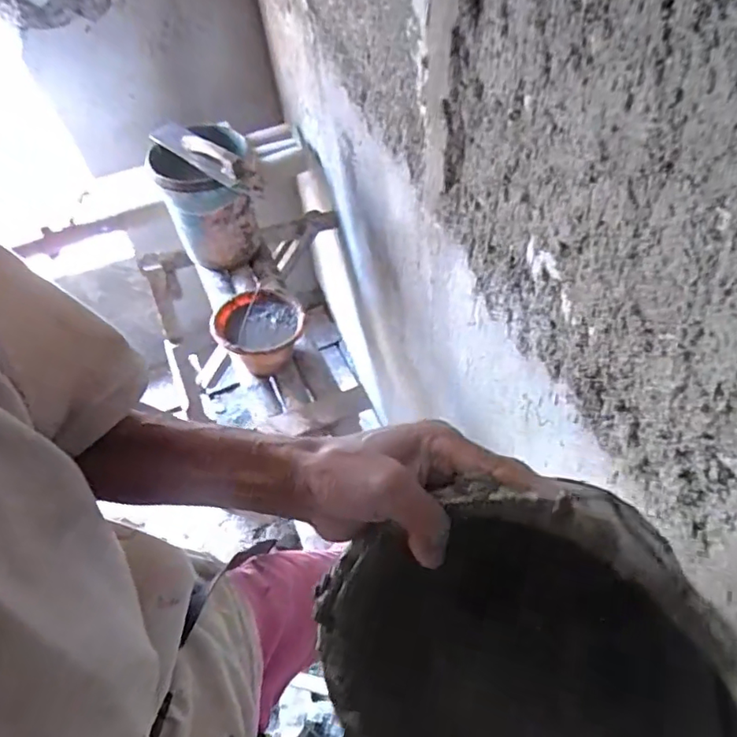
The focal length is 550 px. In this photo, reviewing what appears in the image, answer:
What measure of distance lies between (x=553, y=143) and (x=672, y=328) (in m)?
0.31

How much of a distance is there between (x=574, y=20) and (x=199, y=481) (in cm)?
68.1

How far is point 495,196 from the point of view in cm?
97.3

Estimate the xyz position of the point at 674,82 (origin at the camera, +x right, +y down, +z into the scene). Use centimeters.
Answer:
(31.0, -29.0, 55.6)

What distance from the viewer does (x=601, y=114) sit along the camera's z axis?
65.9 centimetres

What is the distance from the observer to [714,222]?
0.57 meters

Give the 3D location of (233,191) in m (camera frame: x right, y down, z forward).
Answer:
(-0.401, -0.526, 1.630)

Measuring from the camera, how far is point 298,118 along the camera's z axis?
7.315 feet

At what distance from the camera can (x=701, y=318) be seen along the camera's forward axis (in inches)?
24.90

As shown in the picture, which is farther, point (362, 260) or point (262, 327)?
point (362, 260)

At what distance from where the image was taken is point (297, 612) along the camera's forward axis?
2.108 feet

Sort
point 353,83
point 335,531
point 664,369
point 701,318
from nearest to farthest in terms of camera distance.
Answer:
point 335,531 → point 701,318 → point 664,369 → point 353,83

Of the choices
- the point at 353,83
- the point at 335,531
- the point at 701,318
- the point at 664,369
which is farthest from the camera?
the point at 353,83

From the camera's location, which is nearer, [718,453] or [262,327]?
[718,453]

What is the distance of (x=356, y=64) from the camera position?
1436mm

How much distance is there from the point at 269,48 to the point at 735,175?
2.25 meters

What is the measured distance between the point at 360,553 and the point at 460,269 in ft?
3.10

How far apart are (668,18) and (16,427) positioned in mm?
653

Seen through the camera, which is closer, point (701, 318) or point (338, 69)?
point (701, 318)

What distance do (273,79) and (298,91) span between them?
15.33 inches

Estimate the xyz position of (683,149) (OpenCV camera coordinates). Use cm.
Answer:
(32.8, -22.8, 57.1)

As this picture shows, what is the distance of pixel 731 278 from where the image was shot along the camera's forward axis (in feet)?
1.86

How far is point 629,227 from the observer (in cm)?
68.7
